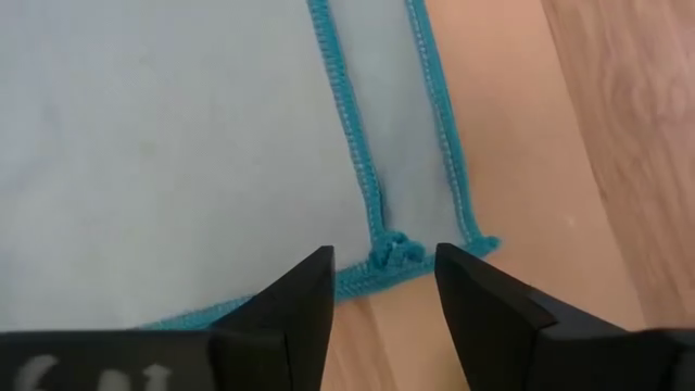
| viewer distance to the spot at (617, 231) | 12.0 cm |
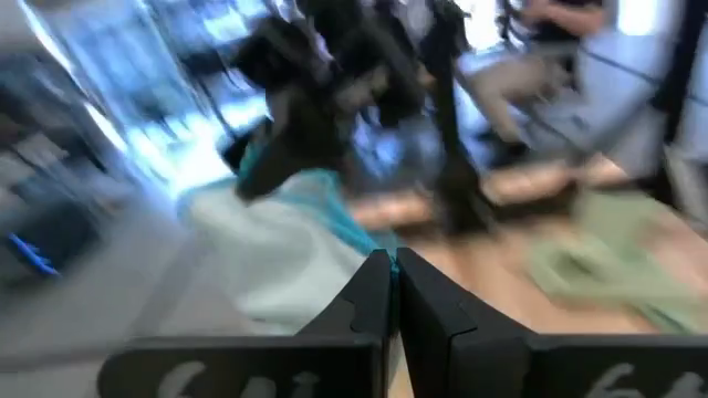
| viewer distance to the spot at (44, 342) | 209.6 cm |
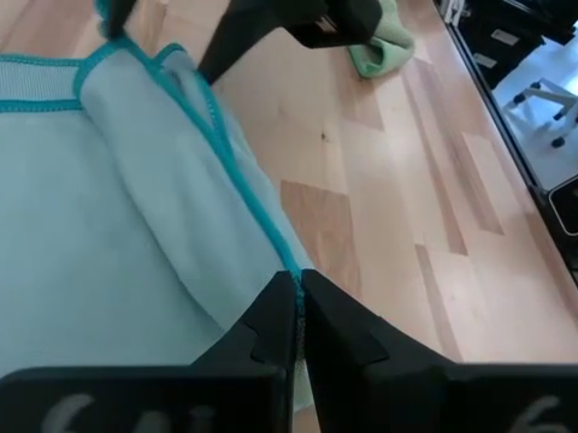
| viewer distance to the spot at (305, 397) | 16.2 cm |
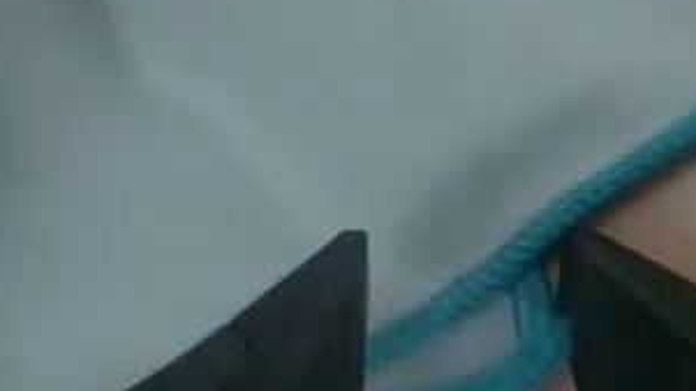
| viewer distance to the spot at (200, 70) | 13.2 cm |
